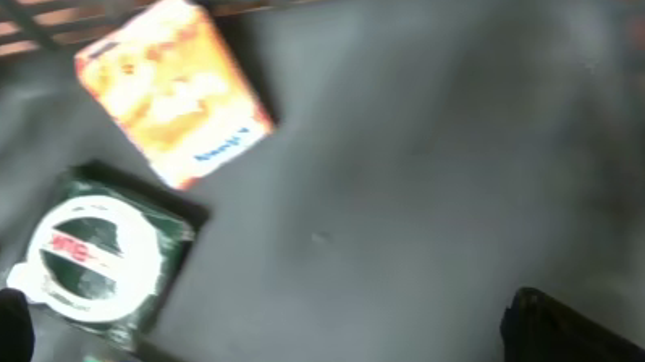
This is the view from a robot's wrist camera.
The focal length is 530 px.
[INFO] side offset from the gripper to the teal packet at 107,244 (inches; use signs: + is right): -2.7
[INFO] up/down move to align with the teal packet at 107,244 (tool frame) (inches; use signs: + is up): -2.9
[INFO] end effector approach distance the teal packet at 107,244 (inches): 4.6
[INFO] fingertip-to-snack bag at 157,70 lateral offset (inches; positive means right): -1.7
